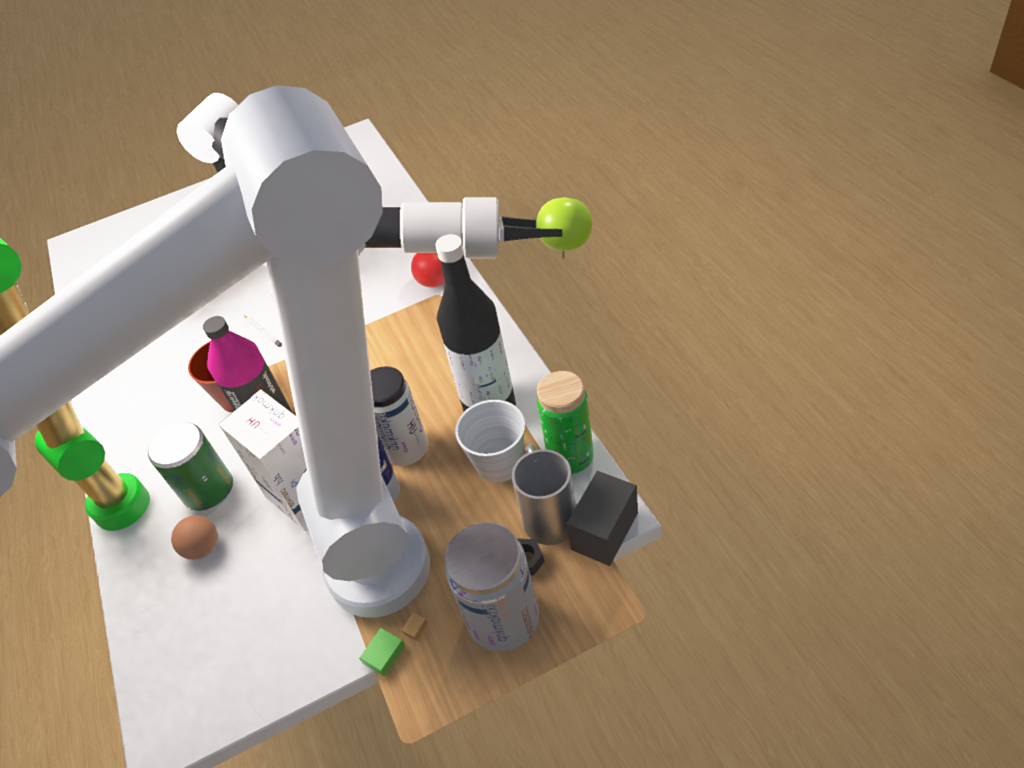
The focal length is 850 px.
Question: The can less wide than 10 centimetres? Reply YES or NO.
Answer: YES.

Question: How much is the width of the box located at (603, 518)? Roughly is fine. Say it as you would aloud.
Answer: Seven centimetres.

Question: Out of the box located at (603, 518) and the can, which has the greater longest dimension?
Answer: The can.

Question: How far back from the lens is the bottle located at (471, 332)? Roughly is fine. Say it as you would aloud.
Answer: One hundred five centimetres.

